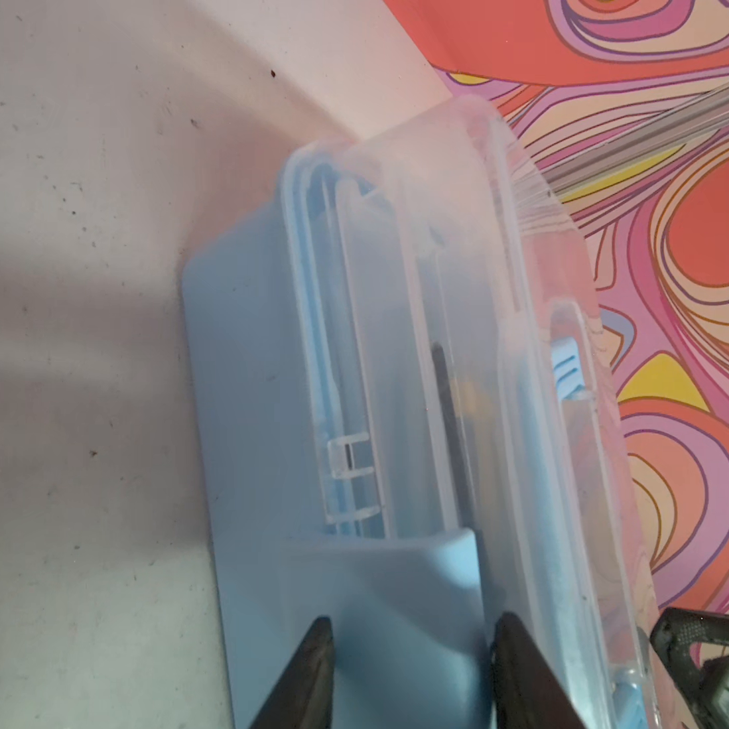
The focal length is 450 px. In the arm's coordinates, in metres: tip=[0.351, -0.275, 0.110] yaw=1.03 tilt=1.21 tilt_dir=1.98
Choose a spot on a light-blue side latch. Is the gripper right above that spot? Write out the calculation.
Light-blue side latch: pixel (390, 586)
Where the gripper would land: (407, 649)
Gap right in the image ~ -0.013 m
Gap up in the image ~ 0.011 m
Image right, in the arm's axes = (cos(yaw), sin(yaw)) = (cos(1.03), sin(1.03)) = (0.515, 0.857)
Image up, in the arm's axes = (-sin(yaw), cos(yaw)) = (-0.857, 0.515)
Move = gap right * image right + gap up * image up = -0.013 * (0.515, 0.857) + 0.011 * (-0.857, 0.515) = (-0.016, -0.005) m
New position = tip + move = (0.351, -0.275) + (-0.016, -0.005) = (0.335, -0.280) m
Length of the move = sqrt((-0.016)**2 + (-0.005)**2) = 0.017 m
Lined up (within 0.02 m)? 0.017 < 0.02, so yes
